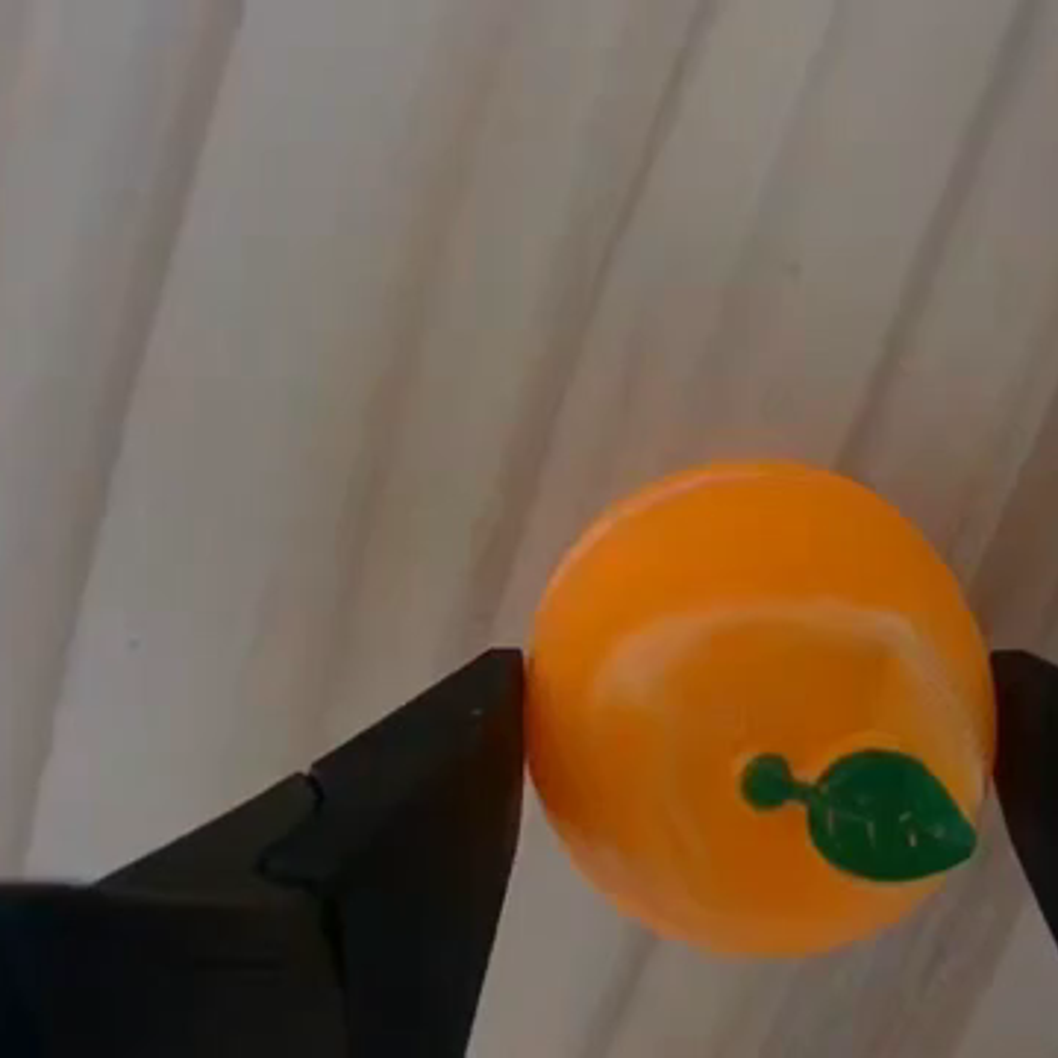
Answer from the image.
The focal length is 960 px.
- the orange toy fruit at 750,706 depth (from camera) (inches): 3.3
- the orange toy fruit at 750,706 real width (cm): 4.6
